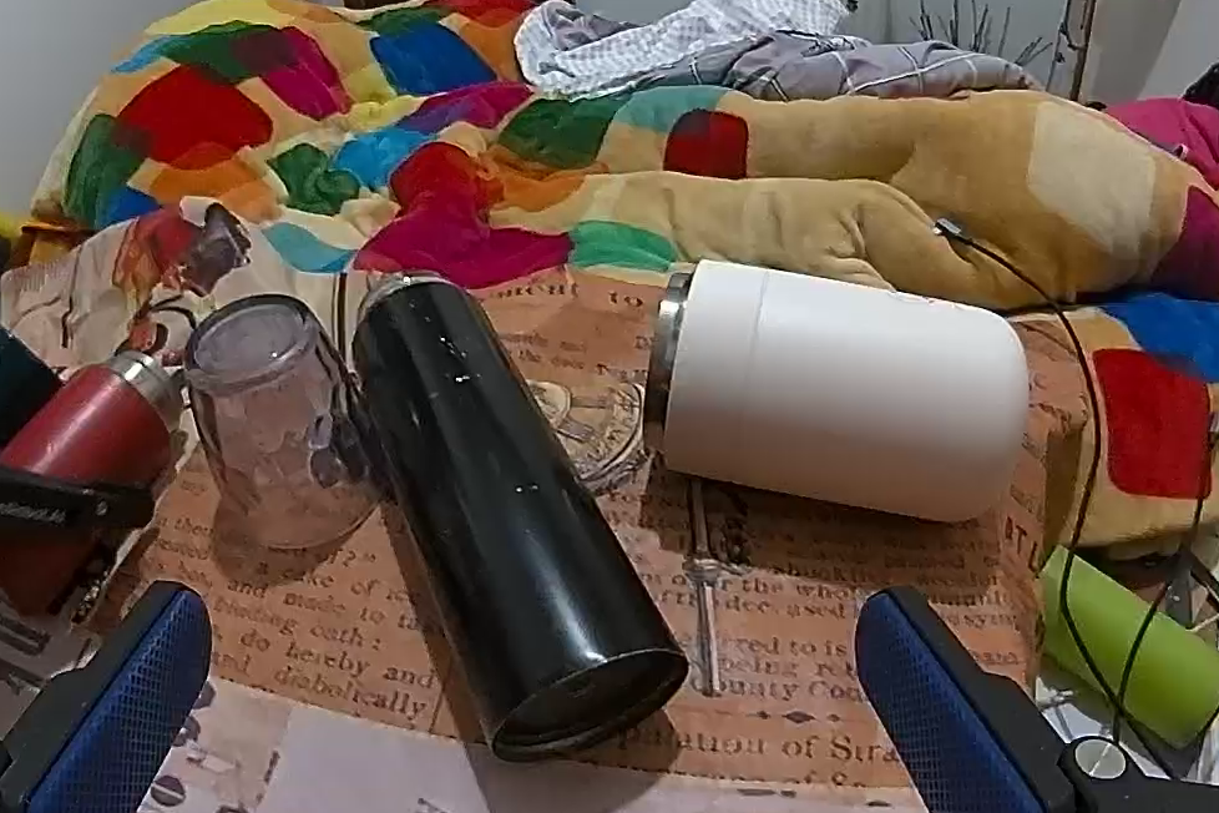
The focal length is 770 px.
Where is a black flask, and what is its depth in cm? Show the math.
Location: (499, 500)
Opposite edges: (421, 558), (573, 470)
Size in pixels = √((573 − 421)² + (558 − 470)²) = 176 px
Actual size ≈ 5.6 cm
Distance = focal length × actual size ÷ size in pixels = 770 × 5.6 ÷ 176 = 24.5 cm
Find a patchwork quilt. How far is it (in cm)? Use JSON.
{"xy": [424, 152], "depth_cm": 72.5}
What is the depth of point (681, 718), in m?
0.23
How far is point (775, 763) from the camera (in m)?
0.22
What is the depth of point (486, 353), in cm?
29.2
